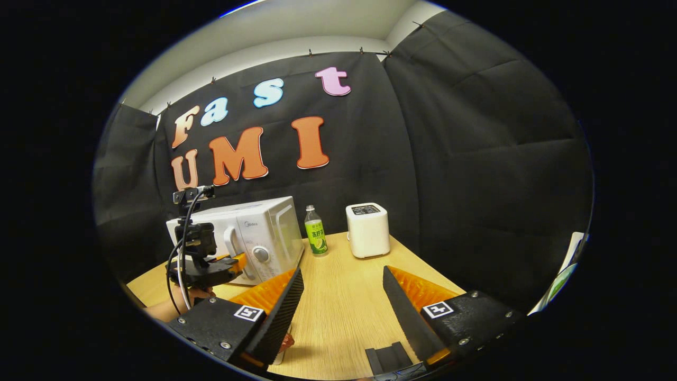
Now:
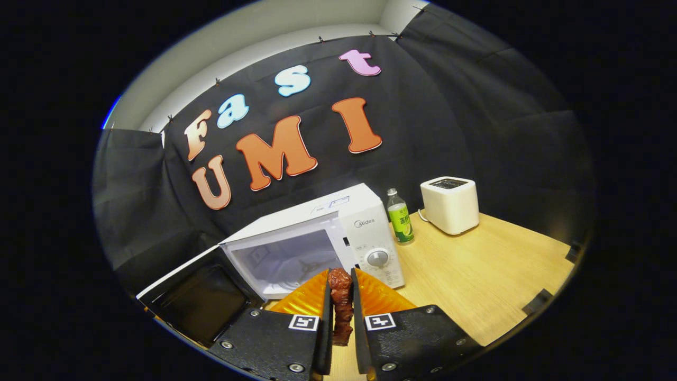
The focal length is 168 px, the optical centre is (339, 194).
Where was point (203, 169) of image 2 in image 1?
[181, 158]
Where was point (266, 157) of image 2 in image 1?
[229, 159]
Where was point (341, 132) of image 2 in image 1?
[295, 147]
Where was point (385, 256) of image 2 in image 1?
[266, 254]
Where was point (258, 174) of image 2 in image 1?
[220, 172]
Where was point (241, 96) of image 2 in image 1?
[225, 100]
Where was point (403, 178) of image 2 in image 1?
[339, 198]
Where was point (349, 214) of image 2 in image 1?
[242, 215]
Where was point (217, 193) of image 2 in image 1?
[187, 181]
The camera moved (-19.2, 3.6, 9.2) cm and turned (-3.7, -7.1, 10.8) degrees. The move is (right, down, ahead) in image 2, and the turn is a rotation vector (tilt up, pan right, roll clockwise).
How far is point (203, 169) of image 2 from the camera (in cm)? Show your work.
Match in image 1: (181, 158)
Lens distortion: too large to triangulate
Depth: about 71.0 cm
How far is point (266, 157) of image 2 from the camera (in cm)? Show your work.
Match in image 1: (229, 159)
Lens distortion: too large to triangulate
Depth: about 72.1 cm
